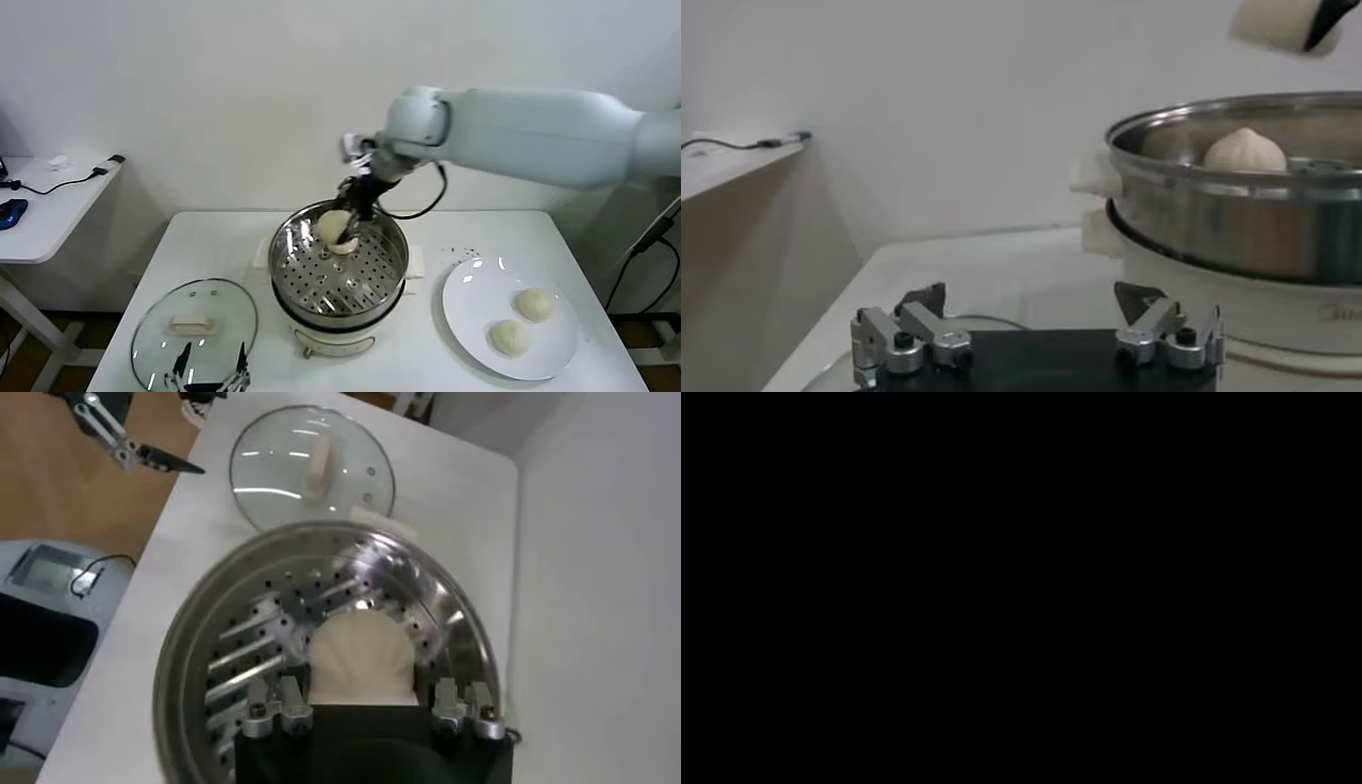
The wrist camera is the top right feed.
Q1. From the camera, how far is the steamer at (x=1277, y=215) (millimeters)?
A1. 259mm

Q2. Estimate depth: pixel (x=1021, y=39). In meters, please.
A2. 0.660m

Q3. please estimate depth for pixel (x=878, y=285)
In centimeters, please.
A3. 63.5cm

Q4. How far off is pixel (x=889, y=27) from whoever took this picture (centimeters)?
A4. 66.9cm

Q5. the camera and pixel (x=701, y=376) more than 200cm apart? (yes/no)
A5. no

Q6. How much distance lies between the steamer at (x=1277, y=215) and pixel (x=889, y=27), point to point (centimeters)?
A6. 61.7cm

